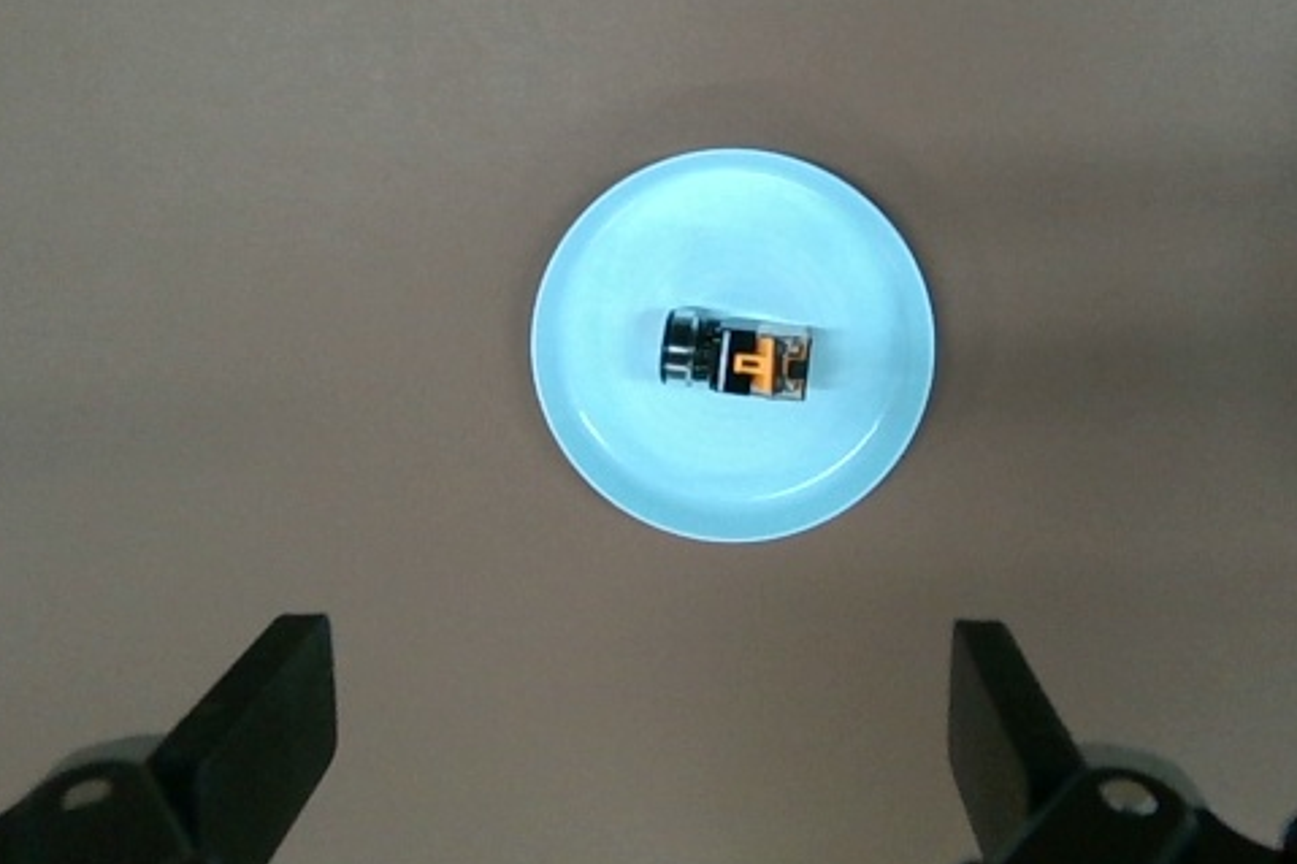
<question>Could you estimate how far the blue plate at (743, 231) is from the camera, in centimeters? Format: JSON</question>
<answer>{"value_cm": 49.0}</answer>
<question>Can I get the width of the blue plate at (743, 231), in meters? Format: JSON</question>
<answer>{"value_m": 0.186}</answer>
